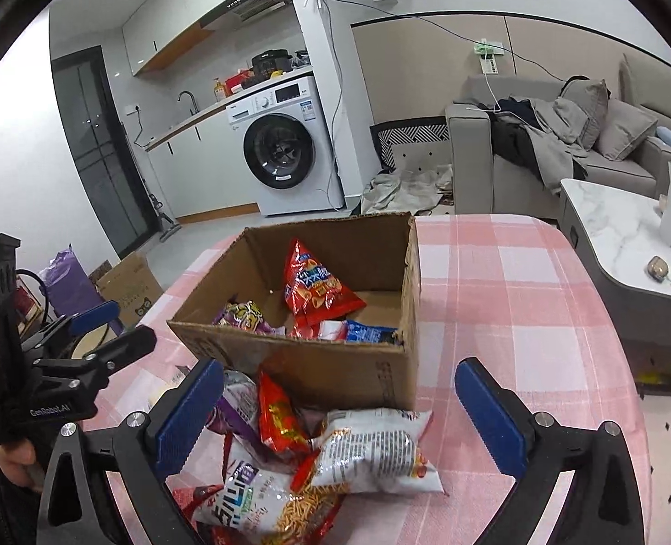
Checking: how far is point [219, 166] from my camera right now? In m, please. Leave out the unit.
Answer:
2.10
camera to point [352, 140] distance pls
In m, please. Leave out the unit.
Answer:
1.66
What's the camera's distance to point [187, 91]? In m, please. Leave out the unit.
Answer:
2.14
